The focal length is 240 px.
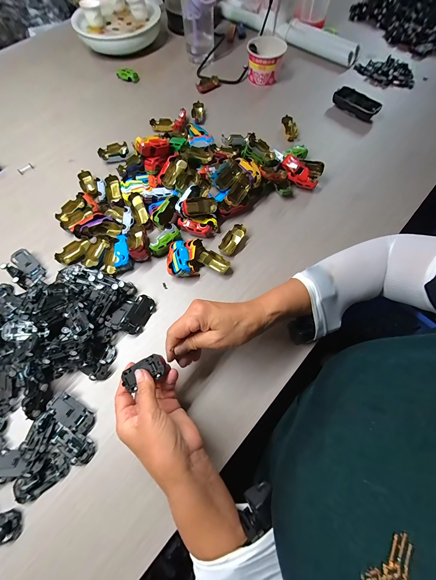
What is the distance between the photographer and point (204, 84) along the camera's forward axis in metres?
0.610

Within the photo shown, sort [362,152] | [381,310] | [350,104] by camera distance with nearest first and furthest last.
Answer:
[381,310]
[350,104]
[362,152]

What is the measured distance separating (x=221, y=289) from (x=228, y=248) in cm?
8.4

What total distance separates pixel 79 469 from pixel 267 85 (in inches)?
34.12

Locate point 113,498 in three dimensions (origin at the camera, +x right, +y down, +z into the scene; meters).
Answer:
(-0.133, 0.267, 0.302)

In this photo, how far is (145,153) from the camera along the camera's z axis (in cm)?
46.1

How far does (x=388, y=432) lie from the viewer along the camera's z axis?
0.603ft

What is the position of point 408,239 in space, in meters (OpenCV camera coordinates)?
(0.252, -0.067, 0.313)

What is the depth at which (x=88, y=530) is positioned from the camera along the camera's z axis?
11.30 inches

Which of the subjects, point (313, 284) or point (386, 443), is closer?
point (386, 443)

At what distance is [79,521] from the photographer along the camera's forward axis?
11.41 inches

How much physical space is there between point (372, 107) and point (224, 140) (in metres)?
0.316

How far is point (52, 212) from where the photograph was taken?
460 mm

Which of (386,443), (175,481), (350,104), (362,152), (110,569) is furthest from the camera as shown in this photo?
(362,152)

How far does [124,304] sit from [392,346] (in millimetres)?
363

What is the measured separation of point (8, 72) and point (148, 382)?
38.38 inches

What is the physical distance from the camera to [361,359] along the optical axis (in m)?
0.247

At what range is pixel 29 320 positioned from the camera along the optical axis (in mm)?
350

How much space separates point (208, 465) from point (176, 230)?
0.353m

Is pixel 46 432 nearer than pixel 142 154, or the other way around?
pixel 46 432

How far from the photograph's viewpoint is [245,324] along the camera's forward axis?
277 mm

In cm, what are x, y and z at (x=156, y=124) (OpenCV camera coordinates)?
(-14.8, -39.8, 56.6)

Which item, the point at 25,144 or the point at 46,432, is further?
the point at 25,144
